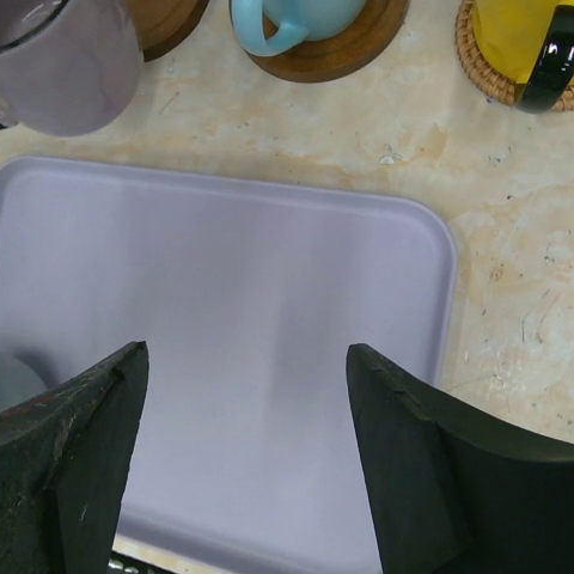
Q1. The dark wooden coaster near (165, 23) or the tray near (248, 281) — which is the hand nearer to?
A1. tray

